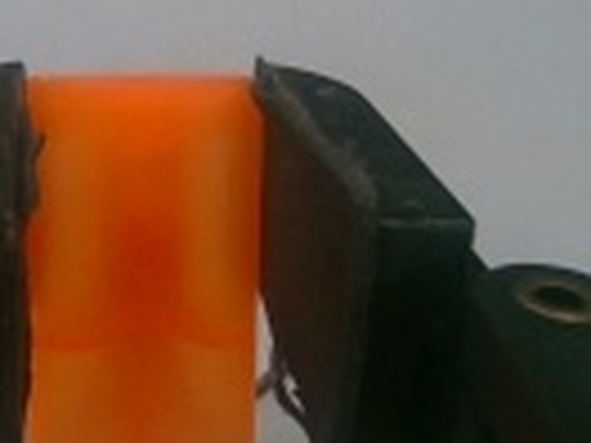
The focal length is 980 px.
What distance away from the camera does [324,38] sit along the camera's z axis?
0.976 ft

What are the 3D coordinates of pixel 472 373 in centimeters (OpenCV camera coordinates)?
(1.2, 1.1, 7.9)

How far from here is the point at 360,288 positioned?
0.082 meters

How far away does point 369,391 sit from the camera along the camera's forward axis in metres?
0.086

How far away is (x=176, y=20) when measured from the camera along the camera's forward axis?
28.3 centimetres

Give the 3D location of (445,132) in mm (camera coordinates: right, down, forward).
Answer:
(41, -26, 296)

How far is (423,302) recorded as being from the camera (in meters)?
0.083

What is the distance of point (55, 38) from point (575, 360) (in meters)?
0.221

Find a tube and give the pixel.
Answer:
(136, 270)

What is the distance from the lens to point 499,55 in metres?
0.315

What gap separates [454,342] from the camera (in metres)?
0.084

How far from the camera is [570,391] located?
7.0 cm
